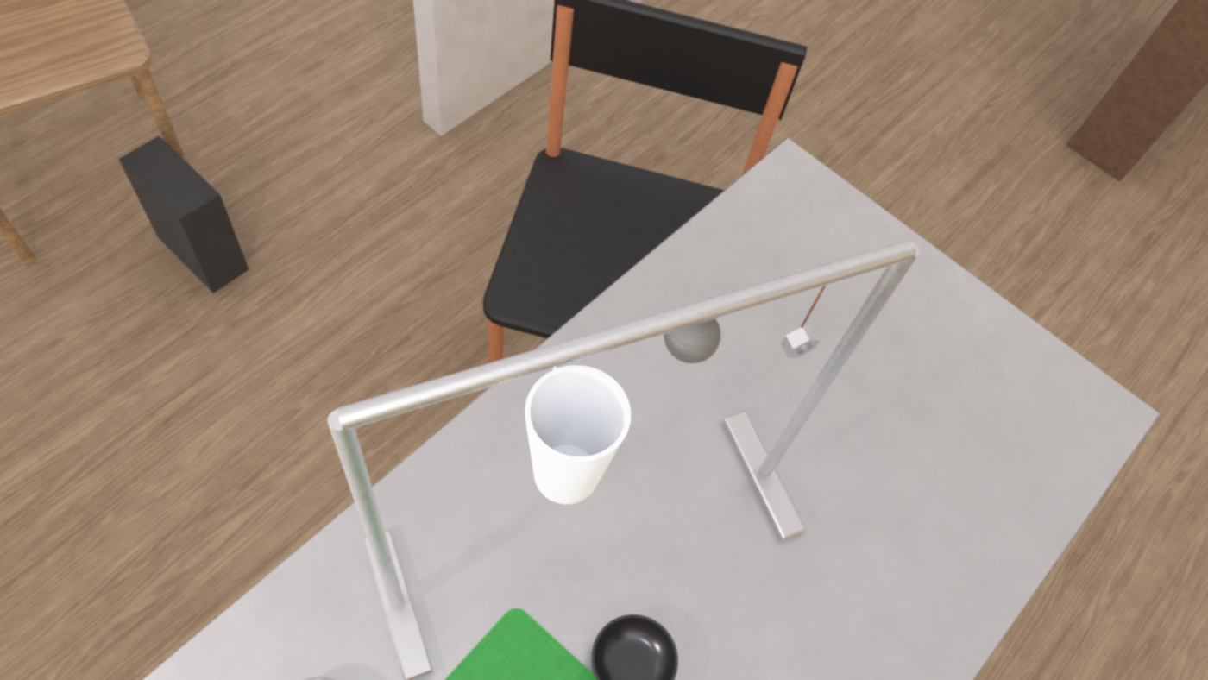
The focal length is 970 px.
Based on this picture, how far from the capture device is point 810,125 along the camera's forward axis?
8.661 ft

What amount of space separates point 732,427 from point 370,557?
441 mm

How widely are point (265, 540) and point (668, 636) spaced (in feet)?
3.868

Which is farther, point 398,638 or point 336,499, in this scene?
point 336,499

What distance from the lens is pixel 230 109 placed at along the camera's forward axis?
245.9cm

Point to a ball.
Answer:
(694, 342)

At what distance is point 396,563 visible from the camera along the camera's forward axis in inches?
40.82

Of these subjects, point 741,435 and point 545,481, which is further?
point 741,435

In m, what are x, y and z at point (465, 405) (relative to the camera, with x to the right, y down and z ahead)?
(-0.304, 0.143, 2.118)

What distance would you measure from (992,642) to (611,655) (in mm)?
428

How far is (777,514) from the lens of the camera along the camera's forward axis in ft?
3.640

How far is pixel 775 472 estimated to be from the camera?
113.6cm

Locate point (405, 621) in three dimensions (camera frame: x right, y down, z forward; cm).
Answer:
(-20.7, 29.4, 100.8)

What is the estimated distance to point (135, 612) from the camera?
1.834 m

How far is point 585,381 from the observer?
2.290 ft

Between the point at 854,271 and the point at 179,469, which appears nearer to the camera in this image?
the point at 854,271

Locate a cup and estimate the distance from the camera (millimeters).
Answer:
(575, 429), 753 millimeters

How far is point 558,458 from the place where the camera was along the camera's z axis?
0.654 m

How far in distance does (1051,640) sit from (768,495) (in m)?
1.220
